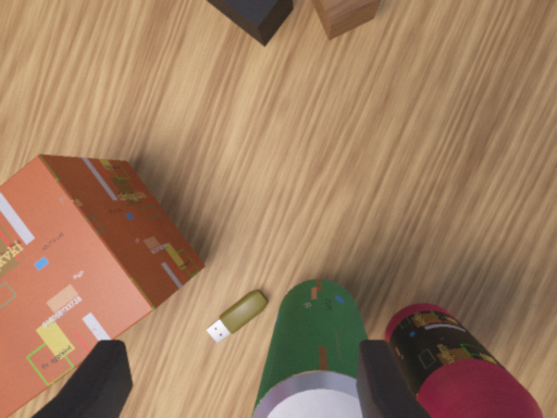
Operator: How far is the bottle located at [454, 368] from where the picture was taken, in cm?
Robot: 17.9
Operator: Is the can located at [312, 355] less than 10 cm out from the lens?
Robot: No.
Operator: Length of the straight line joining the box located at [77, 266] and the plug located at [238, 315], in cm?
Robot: 11.2
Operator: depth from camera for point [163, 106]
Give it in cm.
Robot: 26.7
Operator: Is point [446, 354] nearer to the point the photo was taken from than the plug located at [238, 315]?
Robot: Yes.
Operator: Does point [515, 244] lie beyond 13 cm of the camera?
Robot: Yes.
